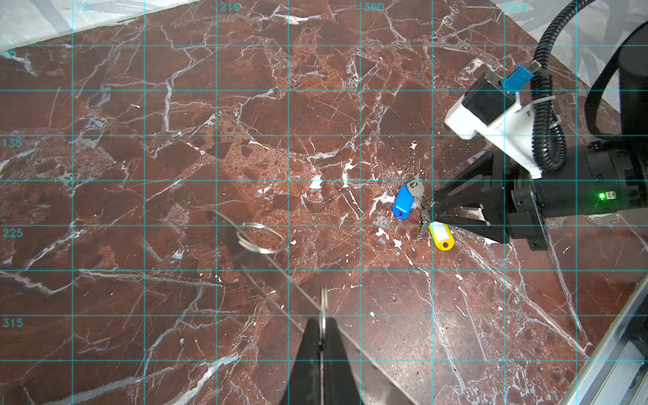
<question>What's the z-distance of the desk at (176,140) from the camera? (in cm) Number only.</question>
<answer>29.1</answer>
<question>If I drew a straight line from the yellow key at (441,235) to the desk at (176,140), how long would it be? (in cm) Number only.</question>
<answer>35.3</answer>
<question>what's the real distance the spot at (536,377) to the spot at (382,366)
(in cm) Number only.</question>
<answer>17.3</answer>
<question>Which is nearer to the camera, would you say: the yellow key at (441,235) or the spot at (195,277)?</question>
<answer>spot at (195,277)</answer>
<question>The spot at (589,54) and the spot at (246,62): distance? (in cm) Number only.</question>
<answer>68.2</answer>
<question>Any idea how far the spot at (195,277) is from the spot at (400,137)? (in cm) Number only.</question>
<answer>31.3</answer>
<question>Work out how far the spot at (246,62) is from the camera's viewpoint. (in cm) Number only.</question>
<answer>35.0</answer>
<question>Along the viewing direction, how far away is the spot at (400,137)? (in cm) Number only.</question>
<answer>33.7</answer>
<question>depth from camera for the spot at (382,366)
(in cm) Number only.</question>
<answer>23.3</answer>
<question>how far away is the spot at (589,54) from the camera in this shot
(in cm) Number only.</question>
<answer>46.9</answer>
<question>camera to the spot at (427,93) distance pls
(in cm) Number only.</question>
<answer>37.5</answer>
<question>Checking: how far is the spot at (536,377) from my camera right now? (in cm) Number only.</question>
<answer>24.7</answer>
